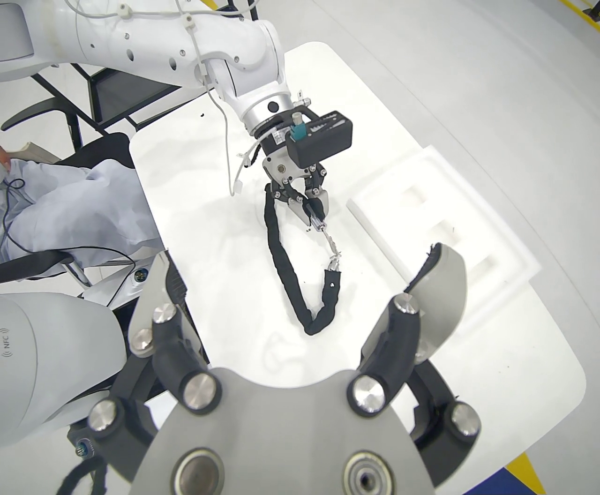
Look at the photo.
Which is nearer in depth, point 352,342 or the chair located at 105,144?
point 352,342

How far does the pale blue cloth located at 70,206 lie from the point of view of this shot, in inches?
19.6 in

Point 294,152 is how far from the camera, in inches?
9.4 in

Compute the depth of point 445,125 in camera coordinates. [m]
1.146 m

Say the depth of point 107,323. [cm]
42.6 cm

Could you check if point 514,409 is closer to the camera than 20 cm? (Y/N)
N

